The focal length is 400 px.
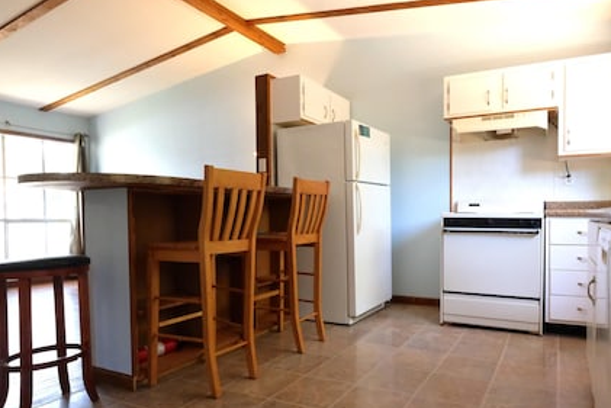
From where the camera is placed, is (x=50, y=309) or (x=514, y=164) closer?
(x=514, y=164)

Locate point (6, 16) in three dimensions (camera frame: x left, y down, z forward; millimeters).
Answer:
(2792, -1771, 4464)

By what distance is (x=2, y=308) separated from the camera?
1861 mm

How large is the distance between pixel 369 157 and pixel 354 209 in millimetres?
500

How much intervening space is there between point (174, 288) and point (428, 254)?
7.45 feet

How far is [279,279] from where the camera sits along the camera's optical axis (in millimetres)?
2661

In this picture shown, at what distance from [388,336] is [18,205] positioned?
6.15 m

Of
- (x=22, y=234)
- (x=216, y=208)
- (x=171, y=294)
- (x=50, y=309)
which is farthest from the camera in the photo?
(x=22, y=234)

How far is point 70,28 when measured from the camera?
4.70 metres

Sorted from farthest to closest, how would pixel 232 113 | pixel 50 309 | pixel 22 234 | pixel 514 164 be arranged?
pixel 22 234
pixel 232 113
pixel 50 309
pixel 514 164

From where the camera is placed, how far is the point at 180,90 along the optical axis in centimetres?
620

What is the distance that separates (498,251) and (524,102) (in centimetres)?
117

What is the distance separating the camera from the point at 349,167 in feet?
10.2

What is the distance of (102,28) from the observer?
4.72m

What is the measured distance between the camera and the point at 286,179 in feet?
11.3

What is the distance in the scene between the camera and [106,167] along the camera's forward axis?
729 centimetres

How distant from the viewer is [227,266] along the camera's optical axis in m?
2.91

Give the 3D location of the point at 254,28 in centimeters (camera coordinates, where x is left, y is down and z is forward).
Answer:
(49, -184, 449)

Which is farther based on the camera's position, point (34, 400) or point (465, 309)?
point (465, 309)

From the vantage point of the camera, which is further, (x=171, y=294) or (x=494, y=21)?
(x=494, y=21)

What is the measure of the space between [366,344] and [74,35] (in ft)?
14.8

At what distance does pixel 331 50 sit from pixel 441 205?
2060 millimetres

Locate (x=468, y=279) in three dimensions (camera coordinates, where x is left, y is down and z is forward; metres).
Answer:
(-1.25, 0.58, 2.89)
